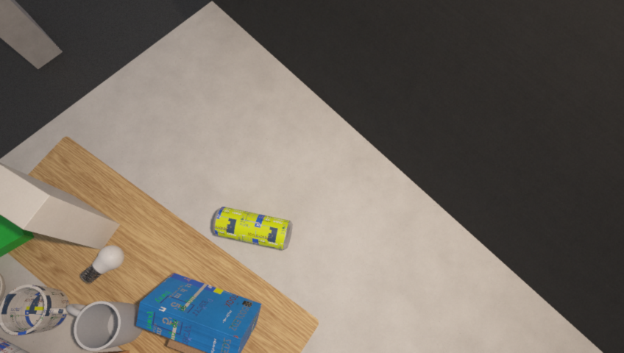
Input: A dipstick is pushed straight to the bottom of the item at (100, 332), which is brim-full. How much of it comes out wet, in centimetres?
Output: 9.0
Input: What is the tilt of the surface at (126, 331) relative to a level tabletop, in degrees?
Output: 89
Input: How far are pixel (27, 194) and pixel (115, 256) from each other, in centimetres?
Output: 18.8
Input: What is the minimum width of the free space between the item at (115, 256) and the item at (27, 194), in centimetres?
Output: 1.2
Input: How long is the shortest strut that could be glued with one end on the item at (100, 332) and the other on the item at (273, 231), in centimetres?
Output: 17.9
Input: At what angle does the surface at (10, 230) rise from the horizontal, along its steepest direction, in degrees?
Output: 0
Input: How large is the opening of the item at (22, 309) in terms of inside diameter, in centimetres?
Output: 6.8
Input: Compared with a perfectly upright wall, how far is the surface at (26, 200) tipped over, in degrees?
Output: 90
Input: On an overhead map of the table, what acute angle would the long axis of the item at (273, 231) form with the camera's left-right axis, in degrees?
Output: 12
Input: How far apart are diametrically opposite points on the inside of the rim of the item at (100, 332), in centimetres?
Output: 6.4
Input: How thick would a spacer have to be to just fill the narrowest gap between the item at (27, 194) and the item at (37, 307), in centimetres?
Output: 9.0
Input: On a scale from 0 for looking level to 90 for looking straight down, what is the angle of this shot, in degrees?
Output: 72
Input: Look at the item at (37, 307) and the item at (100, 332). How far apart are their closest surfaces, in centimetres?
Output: 0.5
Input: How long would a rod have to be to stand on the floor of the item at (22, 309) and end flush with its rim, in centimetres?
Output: 5.8
